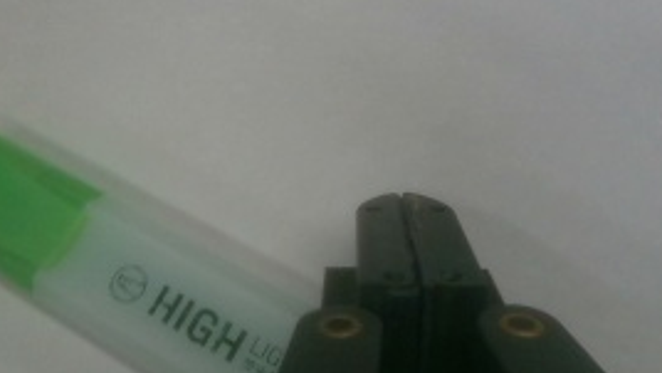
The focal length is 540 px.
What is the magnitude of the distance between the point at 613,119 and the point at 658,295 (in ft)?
0.136

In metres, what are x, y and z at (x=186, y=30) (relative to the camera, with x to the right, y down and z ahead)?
(-0.037, -0.040, 0.139)

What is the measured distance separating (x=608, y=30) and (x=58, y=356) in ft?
0.487

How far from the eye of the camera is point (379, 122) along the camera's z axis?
0.127 metres

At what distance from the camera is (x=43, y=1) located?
0.144 meters

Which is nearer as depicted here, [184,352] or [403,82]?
[184,352]

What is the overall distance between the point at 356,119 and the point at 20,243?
2.99 inches

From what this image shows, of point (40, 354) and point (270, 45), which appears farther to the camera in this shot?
point (270, 45)

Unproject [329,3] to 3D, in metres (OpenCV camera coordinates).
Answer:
(0.000, -0.047, 0.140)

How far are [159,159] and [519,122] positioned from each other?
8.5 cm

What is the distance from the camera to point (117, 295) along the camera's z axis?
0.368ft

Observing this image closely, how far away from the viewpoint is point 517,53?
13.2 centimetres

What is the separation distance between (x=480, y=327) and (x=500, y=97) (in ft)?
0.256

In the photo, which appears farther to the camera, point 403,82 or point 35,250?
point 403,82

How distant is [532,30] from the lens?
134 millimetres

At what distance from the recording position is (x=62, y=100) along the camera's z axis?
133 mm

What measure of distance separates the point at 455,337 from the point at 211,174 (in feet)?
0.243

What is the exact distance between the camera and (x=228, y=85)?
0.436 ft

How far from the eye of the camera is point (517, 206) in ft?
0.388

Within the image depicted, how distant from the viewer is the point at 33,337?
114 millimetres

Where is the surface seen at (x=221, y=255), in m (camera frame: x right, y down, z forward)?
(-0.024, 0.015, 0.118)
